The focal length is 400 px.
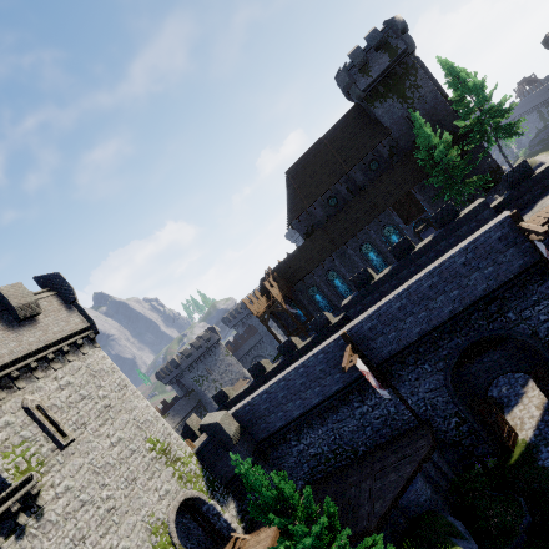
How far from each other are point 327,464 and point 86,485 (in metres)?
14.2

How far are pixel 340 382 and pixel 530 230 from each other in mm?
11995

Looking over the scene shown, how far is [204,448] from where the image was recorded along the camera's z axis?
2239cm

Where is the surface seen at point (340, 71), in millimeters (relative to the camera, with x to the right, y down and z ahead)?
(7064, -21382, 45336)

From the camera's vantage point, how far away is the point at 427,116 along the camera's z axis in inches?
1745

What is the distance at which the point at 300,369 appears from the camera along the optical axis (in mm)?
22886

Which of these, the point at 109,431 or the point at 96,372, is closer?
the point at 109,431

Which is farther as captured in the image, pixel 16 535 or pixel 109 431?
pixel 109 431

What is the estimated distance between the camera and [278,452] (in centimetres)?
2494

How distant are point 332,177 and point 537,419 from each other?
3353cm

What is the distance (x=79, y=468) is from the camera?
16667 mm

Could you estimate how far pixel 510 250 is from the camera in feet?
62.2

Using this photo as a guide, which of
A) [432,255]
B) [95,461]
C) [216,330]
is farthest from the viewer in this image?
[216,330]

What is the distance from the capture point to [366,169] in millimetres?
46854

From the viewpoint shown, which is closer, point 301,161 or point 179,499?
point 179,499

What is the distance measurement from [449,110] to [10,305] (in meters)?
43.6

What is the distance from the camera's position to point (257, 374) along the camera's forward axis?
28.5m

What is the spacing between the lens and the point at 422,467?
748 inches

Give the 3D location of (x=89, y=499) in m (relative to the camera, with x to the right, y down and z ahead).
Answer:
(-7.85, 9.58, 16.07)

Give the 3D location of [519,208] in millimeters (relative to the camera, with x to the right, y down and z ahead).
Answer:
(13353, -3442, 22061)

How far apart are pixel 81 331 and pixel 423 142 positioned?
33.7 meters

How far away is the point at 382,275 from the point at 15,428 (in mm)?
20215

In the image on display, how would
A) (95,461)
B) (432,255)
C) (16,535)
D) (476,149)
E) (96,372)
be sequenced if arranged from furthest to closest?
(476,149), (432,255), (96,372), (95,461), (16,535)
